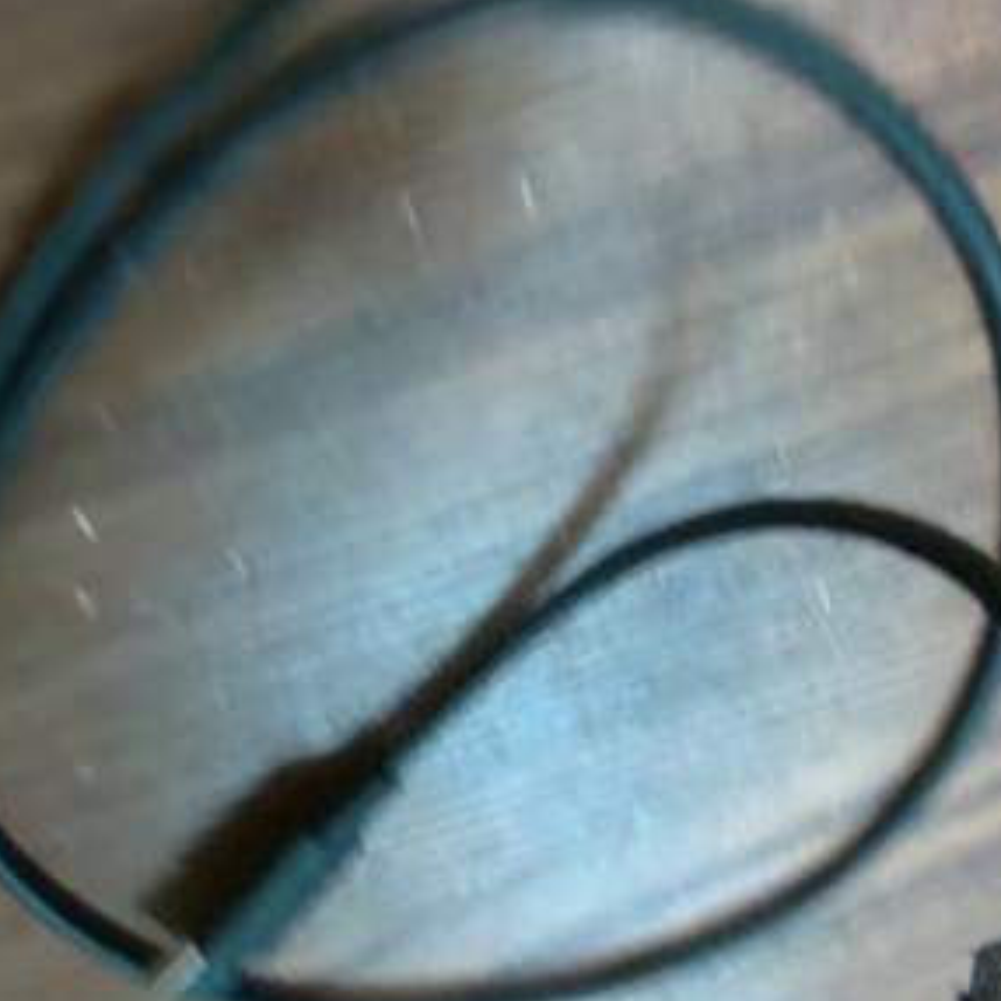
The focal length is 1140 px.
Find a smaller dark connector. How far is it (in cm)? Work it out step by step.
Pixel: (243, 890)
Edge pixels: (220, 824), (307, 905)
Apparent span = √((307 - 220)² + (905 - 824)²) = 119 px
Actual span ≈ 1.8 cm
Distance = focal length · actual span / apparent span = 1140 · 1.8 / 119 = 17.2 cm
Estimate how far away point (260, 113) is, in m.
0.116
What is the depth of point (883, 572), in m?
0.154
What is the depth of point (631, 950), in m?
0.187
